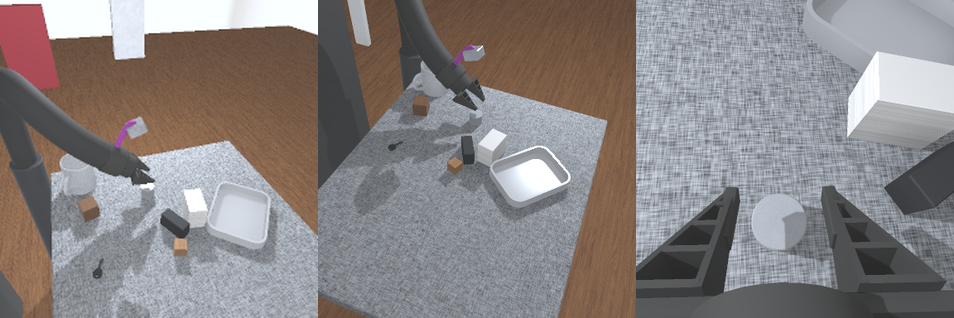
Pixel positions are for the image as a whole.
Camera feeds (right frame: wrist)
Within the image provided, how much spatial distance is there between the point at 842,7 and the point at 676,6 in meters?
0.175

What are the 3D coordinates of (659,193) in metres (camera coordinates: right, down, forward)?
(-0.101, 0.026, 0.176)

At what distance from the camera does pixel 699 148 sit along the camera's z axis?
0.193m

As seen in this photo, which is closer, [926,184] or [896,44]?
[926,184]

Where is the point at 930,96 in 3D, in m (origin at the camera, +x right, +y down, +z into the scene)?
(0.092, -0.043, 0.168)

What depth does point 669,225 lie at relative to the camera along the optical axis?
0.170 metres

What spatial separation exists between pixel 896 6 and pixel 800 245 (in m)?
0.284

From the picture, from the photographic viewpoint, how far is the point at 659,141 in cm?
19.0

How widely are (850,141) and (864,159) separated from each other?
1.9 cm

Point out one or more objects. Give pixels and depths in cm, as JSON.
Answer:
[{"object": "block", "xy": [907, 101], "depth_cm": 16.4}, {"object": "cylinder", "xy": [778, 222], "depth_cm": 15.4}, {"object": "tray", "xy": [896, 30], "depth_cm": 26.9}]

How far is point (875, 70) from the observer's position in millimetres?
173

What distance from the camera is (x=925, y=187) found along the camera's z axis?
0.552 feet

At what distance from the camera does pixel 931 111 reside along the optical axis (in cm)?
16.7

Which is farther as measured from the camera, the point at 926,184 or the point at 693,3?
the point at 693,3

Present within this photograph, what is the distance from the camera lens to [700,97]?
20.9cm

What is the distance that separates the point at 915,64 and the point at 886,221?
119 mm

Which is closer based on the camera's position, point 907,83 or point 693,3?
point 907,83

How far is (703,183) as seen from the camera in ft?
0.602
